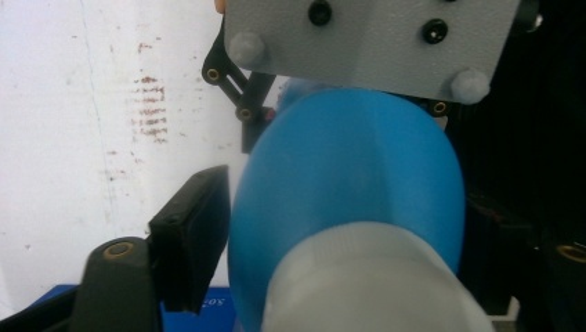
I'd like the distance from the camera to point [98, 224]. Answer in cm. about 38.7 centimeters
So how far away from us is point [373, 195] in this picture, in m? about 0.069 meters
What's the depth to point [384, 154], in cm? about 7.3 centimeters
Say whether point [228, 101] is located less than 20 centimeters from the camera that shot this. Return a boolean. false
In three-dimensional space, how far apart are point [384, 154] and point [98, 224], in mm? about 425 millimeters
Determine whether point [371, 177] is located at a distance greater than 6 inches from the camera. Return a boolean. false
